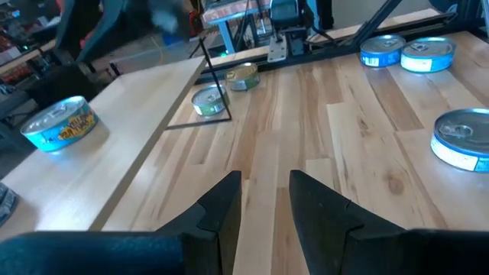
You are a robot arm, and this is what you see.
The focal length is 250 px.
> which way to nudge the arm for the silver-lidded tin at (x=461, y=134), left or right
Right
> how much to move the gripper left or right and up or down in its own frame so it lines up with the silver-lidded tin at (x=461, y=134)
Right 255 mm, then down 42 mm
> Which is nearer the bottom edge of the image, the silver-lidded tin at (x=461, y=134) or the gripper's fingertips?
The gripper's fingertips
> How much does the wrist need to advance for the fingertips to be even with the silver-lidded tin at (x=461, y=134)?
About 192 mm
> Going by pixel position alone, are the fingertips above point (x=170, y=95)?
No
